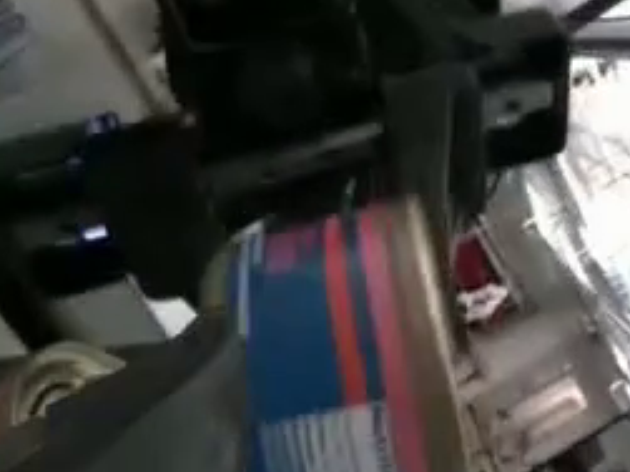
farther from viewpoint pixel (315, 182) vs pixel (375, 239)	pixel (315, 182)
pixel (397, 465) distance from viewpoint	143 mm
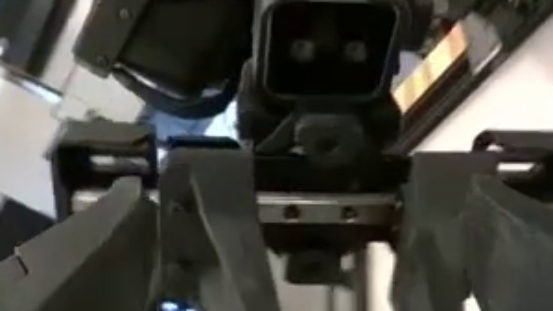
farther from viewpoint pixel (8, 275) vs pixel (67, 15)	pixel (67, 15)
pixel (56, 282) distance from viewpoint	67 mm
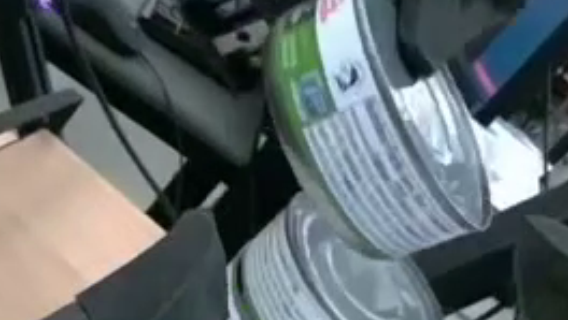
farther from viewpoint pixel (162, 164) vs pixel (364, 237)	pixel (162, 164)
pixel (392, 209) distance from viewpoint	192 mm
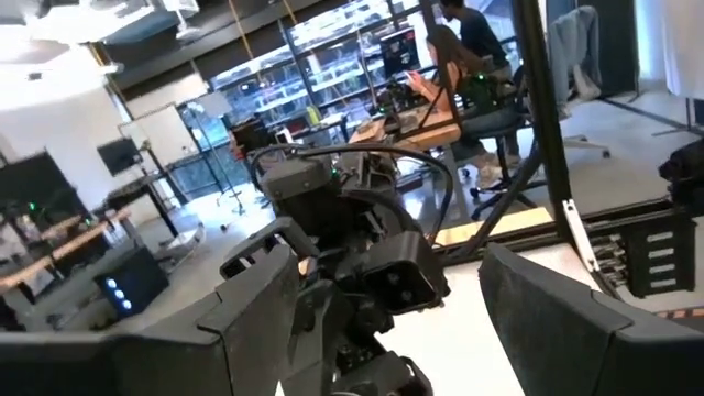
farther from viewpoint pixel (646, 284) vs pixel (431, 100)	pixel (431, 100)
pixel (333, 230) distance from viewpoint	318 mm
